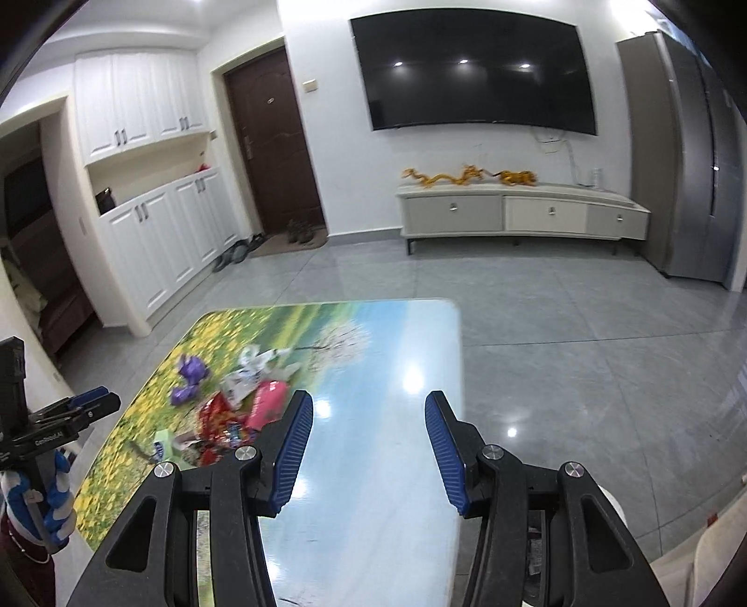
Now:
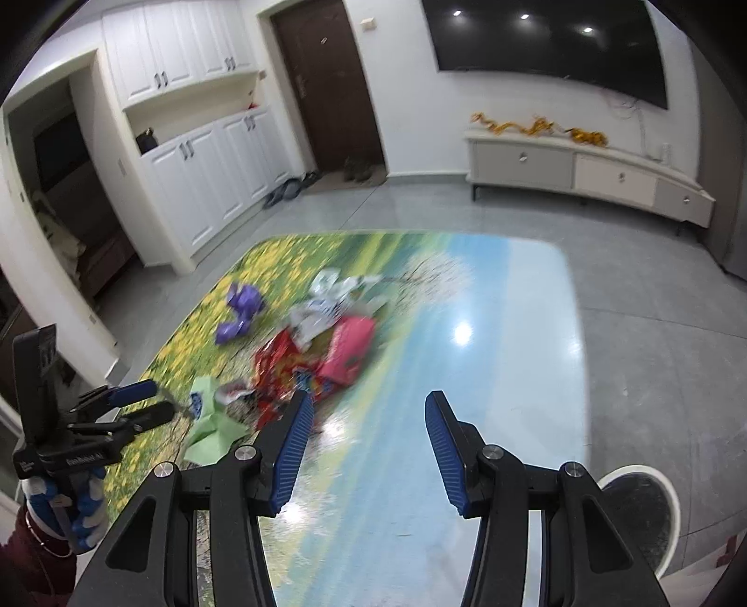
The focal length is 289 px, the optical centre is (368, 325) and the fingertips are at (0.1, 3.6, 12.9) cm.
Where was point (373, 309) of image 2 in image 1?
[289, 374]
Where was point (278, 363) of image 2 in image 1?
[215, 418]
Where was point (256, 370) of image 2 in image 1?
[200, 423]
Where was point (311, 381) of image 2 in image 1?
[240, 431]
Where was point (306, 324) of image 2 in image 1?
[238, 388]
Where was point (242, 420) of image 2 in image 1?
[195, 463]
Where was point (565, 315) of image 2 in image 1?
[451, 363]
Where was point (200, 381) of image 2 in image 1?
[160, 433]
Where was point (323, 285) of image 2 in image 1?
[247, 357]
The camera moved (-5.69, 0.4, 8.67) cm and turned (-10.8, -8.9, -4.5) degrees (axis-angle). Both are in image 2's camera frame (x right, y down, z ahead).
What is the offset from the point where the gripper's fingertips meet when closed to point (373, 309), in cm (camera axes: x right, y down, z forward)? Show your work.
Match in image 1: (289, 374)
Lens distortion: too large to triangulate
Depth ≈ 32.6 cm
Right of the camera = (x - centre x) * depth / focal length = (373 - 368) * 32.6 / 289 = 0.6 cm
Down from the camera = (y - centre y) * depth / focal length = (309 - 325) * 32.6 / 289 = -1.8 cm
From the fingertips = (right, down, depth) - fingertips = (0.6, -1.8, 32.6) - (0.1, 3.6, 12.9) = (0.5, -5.4, 19.7) cm
Would closing now pinch that exact spot? no
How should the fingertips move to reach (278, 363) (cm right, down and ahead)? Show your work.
Match in image 1: (215, 418)
Lens distortion: too large to triangulate
Depth ≈ 24.1 cm
Right of the camera ≈ -7.8 cm
Down from the camera ≈ 3.3 cm
From the fingertips = (right, down, depth) - fingertips = (-7.8, 3.3, 24.1) - (0.1, 3.6, 12.9) = (-7.9, -0.3, 11.2) cm
Would closing now pinch that exact spot? no
